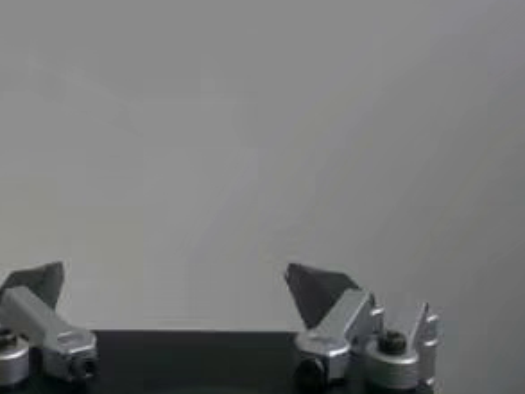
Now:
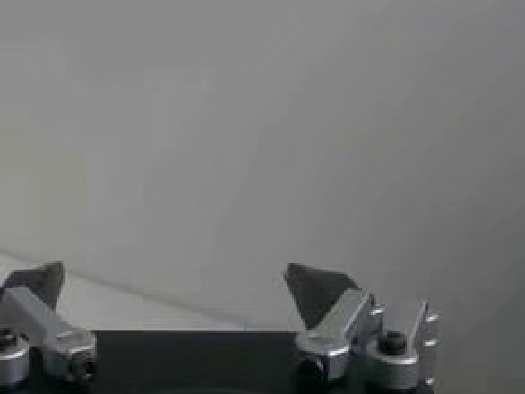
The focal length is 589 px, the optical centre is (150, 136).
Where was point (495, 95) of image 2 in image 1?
[499, 158]
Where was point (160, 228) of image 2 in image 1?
[187, 313]
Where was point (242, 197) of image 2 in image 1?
[264, 277]
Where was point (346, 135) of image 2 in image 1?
[358, 209]
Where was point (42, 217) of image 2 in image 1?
[72, 311]
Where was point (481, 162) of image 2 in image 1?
[494, 223]
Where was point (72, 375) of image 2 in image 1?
on the gripper
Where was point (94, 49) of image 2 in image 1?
[107, 148]
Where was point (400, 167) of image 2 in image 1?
[415, 235]
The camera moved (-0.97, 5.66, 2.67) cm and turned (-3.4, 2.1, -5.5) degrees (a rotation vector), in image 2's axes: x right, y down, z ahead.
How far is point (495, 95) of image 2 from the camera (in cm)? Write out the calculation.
Match in image 1: (499, 158)
Lens distortion: small
Without the rotation = (499, 158) rotated by (3.4, -2.1, 5.5) degrees = (468, 155)
Parallax in y = 155 - 95 = 60 px
Pixels from centre = 155 - 136 = 19 px
Depth = (focal length · move down - pixels from centre · move ahead) / parallax = (589 · 5.66 - 19 · 2.67) / 60 = (3333.74 - 50.73) / 60 = 3283.01 / 60 = 54.7 cm
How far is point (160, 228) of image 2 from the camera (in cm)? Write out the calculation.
Match in image 1: (187, 313)
Lens distortion: small
Without the rotation = (187, 313) rotated by (3.4, -2.1, 5.5) degrees = (150, 277)
Parallax in y = 277 - 228 = 49 px
Pixels from centre = 277 - 136 = 141 px
Depth = (focal length · move down - pixels from centre · move ahead) / parallax = (589 · 5.66 - 141 · 2.67) / 49 = (3333.74 - 376.47) / 49 = 2957.27 / 49 = 60.4 cm
